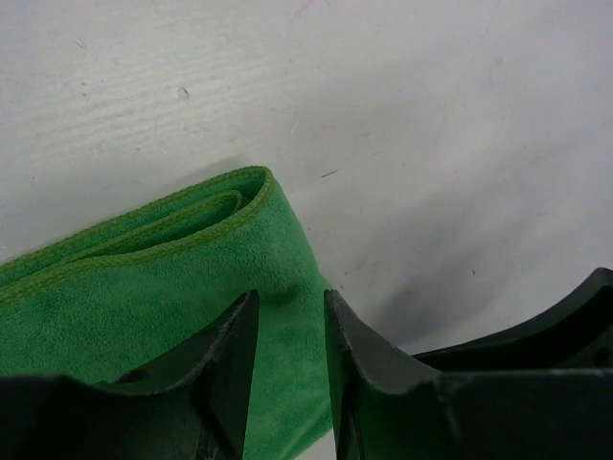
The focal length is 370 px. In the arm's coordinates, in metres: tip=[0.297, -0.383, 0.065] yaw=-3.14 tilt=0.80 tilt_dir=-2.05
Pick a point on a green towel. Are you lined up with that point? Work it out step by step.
Green towel: pixel (94, 304)
Where the gripper would land, going straight down: (276, 283)
Error right in the picture ≈ -0.071 m
Error up in the picture ≈ -0.005 m
Picture right, in the arm's axes = (cos(yaw), sin(yaw)) = (cos(-3.14), sin(-3.14)) = (-1.000, -0.002)
Picture up, in the arm's axes = (-sin(yaw), cos(yaw)) = (0.002, -1.000)
Move = error right × picture right + error up × picture up = -0.071 × (-1.000, -0.002) + (-0.005) × (0.002, -1.000) = (0.071, 0.005) m
Target = tip + move = (0.297, -0.383) + (0.071, 0.005) = (0.368, -0.378) m
Distance to move = √(0.071² + 0.005²) = 0.071 m
Lined up (within 0.02 m)? 0.071 ≥ 0.02, so no
